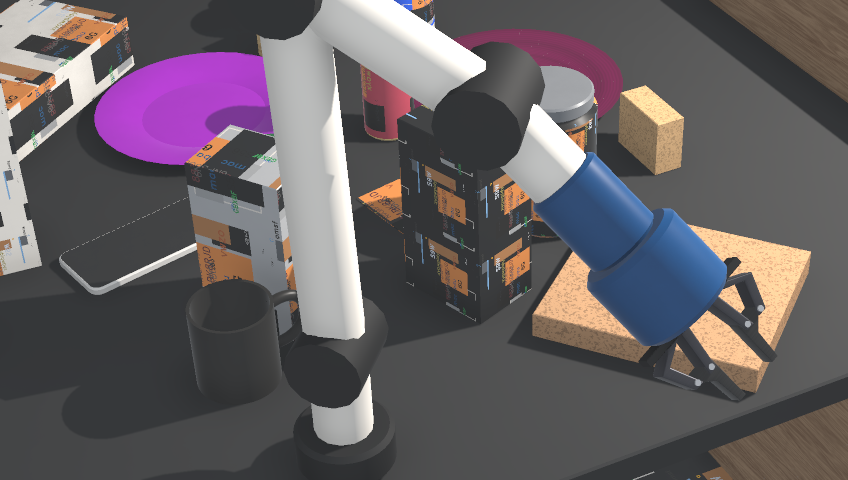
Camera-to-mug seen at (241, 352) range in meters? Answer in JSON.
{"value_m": 1.3}
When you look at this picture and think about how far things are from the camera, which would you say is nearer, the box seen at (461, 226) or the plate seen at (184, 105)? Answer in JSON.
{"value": "box"}
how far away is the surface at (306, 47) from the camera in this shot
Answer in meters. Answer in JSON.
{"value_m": 1.1}
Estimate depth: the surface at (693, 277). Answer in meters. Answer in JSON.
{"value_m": 1.1}
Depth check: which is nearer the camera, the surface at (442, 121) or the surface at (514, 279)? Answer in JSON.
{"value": "surface at (442, 121)"}
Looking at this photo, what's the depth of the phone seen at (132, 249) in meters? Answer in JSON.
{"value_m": 1.5}
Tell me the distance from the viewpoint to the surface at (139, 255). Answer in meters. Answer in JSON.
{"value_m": 1.5}
